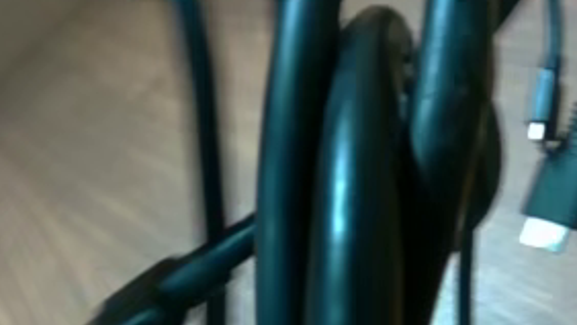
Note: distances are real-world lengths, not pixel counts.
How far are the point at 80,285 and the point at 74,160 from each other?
0.485 feet

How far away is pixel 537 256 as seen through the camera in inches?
12.28

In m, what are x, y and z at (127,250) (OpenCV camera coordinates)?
(-0.110, 0.061, 0.458)

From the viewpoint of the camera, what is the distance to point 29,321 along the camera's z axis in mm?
456

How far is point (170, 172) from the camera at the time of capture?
49.6cm

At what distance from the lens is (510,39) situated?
1.389 feet

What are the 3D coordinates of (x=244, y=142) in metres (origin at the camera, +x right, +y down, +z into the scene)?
(-0.031, -0.013, 0.481)

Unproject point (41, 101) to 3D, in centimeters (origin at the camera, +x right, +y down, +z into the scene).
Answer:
(-24.3, -5.9, 67.5)

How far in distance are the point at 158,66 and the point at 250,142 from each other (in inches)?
7.01

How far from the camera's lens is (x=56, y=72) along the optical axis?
27.69 inches

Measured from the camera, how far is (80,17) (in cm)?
77.3

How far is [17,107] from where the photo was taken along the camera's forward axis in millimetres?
695

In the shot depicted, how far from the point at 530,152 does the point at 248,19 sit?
0.31 m

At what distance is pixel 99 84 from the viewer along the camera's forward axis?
64.2 centimetres

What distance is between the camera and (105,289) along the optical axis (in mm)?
441
